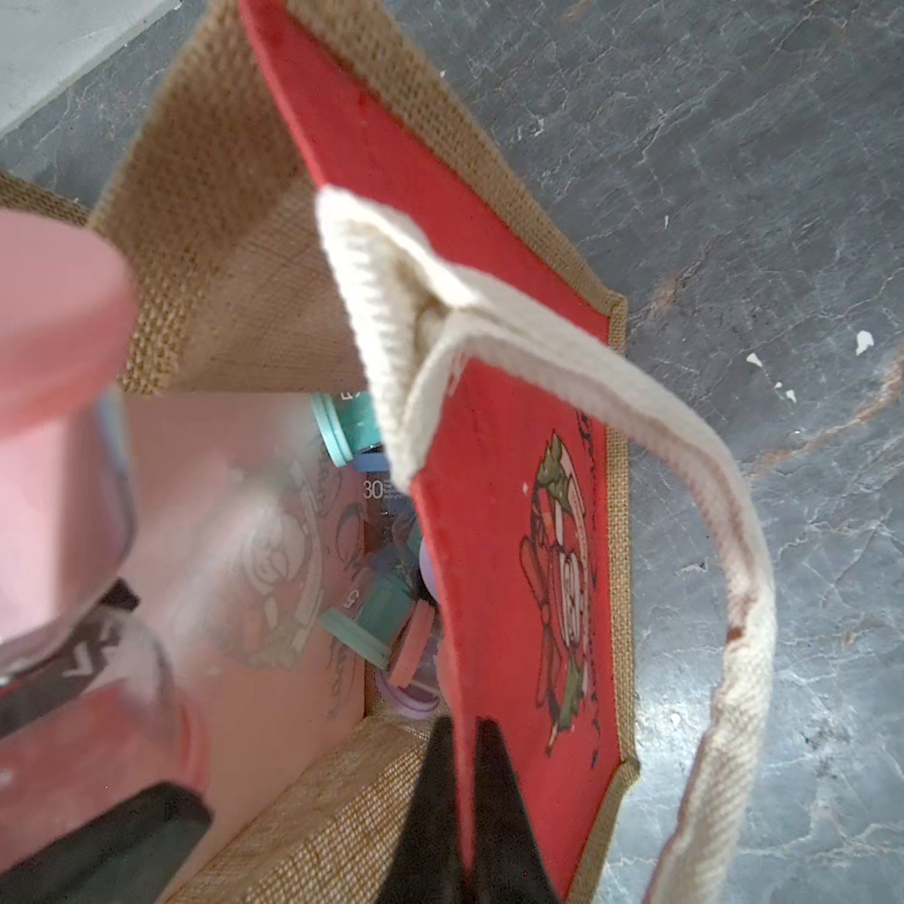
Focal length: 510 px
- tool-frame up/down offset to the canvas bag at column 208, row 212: 8 cm up
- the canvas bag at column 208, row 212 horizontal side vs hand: left
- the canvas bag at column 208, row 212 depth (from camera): 10 cm
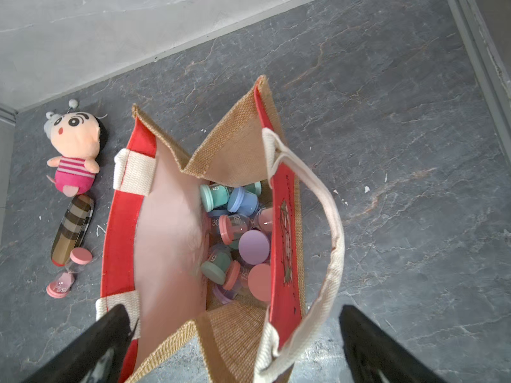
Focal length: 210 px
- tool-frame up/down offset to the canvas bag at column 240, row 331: 14 cm down
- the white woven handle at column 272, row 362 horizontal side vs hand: right
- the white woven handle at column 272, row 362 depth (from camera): 14 cm
